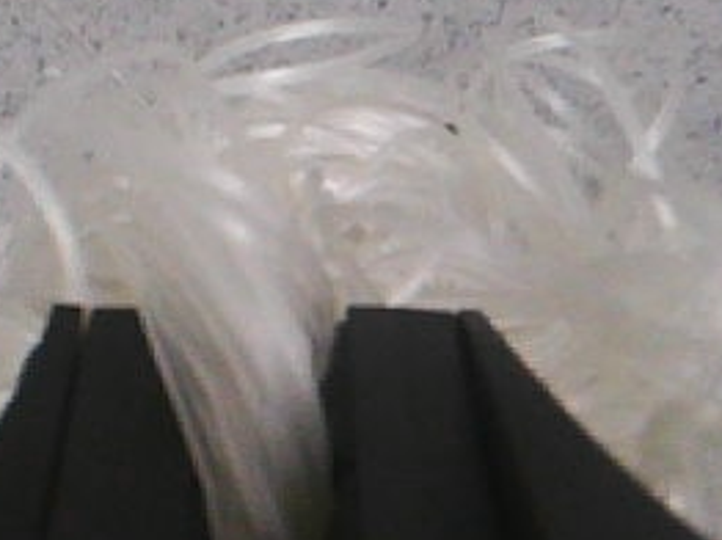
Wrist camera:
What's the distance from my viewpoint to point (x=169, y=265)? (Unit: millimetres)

122 millimetres.

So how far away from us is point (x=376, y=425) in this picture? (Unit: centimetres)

10.1 centimetres.

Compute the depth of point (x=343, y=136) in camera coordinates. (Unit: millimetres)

185 millimetres.

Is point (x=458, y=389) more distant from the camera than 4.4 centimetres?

Yes.

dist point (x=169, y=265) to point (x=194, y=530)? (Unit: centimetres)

3.8 centimetres.

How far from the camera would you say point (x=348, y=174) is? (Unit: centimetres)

18.1 centimetres.

